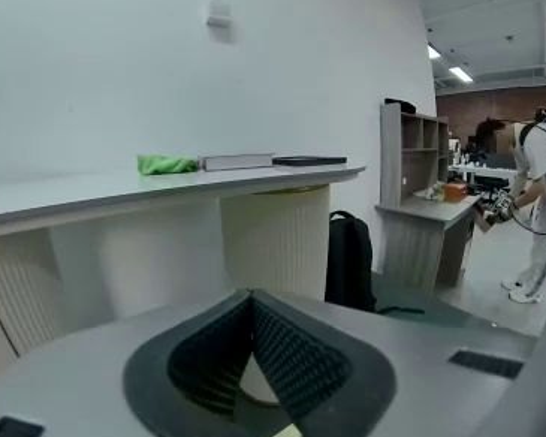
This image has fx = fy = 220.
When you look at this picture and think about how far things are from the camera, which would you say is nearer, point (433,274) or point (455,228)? Point (433,274).
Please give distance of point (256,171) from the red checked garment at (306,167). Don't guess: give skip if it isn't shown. skip
